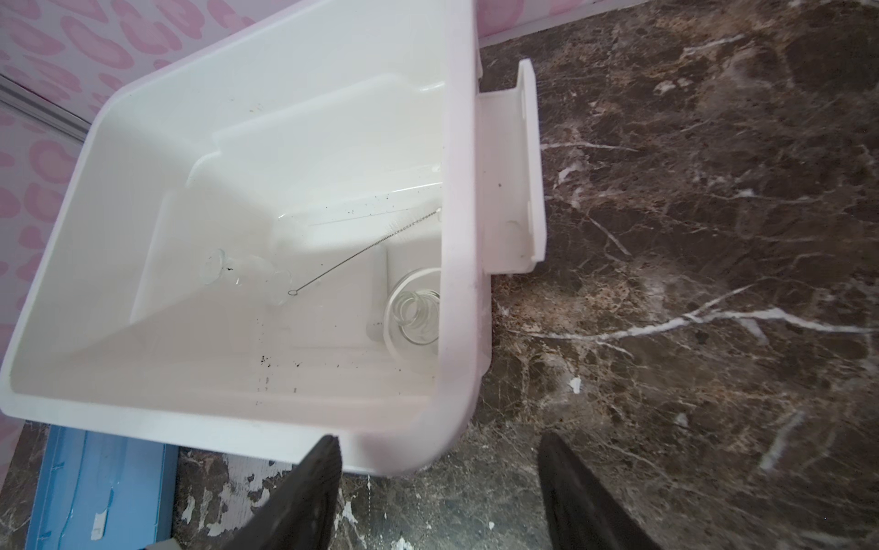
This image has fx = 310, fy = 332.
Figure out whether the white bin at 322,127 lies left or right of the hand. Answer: left
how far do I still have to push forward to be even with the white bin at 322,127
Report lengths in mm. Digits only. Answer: 232
